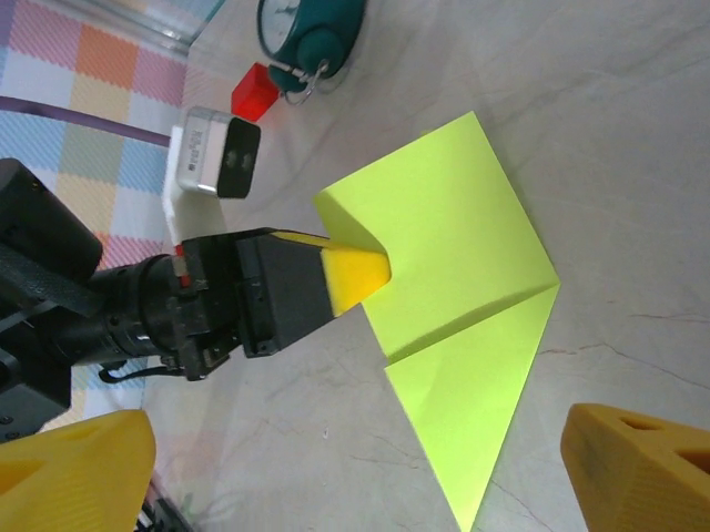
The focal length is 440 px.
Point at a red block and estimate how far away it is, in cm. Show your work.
Pixel: (255, 94)
Opposite edges: (240, 83), (270, 106)
Size in pixels = √((270 - 240)² + (106 - 83)²) = 38 px
Real size ≈ 3.8 cm
Depth = focal length · real size / size in pixels = 440 · 3.8 / 38 = 44.0 cm
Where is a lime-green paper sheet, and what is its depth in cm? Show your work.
Pixel: (459, 316)
Opposite edges: (388, 360), (558, 279)
Size in pixels = √((558 - 388)² + (360 - 279)²) = 188 px
Real size ≈ 9.2 cm
Depth = focal length · real size / size in pixels = 440 · 9.2 / 188 = 21.5 cm
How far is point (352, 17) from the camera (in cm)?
33.8
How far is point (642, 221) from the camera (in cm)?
17.4
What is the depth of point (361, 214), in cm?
22.8
